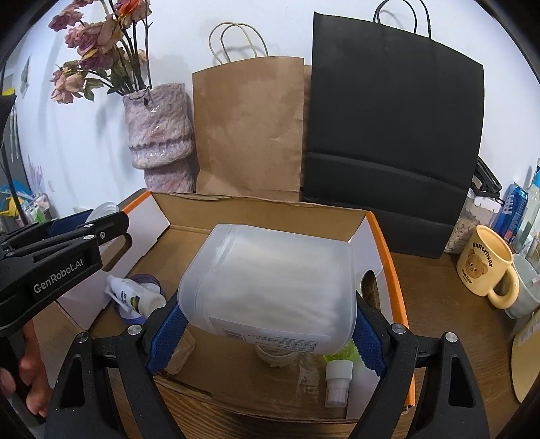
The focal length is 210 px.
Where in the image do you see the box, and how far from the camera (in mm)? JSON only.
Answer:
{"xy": [260, 209], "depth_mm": 268}

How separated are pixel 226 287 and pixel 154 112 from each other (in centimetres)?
32.3

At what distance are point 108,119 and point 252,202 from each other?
21.67 inches

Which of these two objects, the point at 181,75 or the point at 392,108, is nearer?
the point at 392,108

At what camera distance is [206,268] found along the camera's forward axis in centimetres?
9.4

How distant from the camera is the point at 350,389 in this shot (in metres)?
0.124

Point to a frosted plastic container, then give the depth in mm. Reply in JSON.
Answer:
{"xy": [270, 281], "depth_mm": 91}

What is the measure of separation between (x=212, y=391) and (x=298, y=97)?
0.362 metres

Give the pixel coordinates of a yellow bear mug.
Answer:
[486,270]

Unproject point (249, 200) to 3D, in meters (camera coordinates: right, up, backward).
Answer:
(-0.023, 0.037, -0.264)

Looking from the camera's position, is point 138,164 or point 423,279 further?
point 138,164

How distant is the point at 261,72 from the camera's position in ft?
0.795

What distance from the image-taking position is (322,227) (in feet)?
0.862

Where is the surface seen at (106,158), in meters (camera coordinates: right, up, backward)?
(-0.524, 0.230, -0.497)

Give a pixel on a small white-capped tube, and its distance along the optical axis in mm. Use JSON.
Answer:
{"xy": [338, 381], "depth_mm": 121}

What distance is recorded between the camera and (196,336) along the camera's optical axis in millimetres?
178

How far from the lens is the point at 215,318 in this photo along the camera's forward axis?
0.082m

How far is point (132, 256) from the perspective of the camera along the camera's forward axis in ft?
0.790

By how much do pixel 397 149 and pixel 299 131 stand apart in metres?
0.140

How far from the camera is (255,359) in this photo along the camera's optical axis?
6.32 inches

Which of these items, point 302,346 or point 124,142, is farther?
point 124,142
